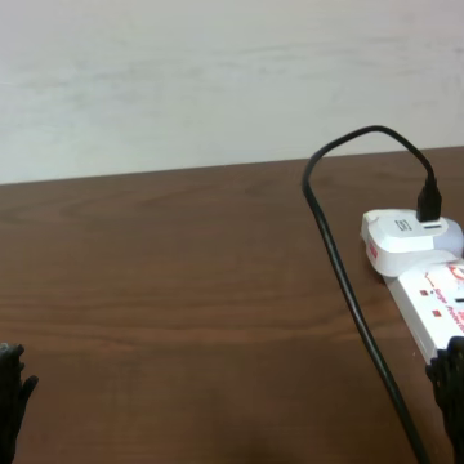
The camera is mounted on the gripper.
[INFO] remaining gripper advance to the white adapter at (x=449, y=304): 182 mm
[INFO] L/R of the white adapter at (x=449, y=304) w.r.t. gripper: right
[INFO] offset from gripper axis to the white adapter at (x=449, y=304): right: 165 mm, down: 104 mm
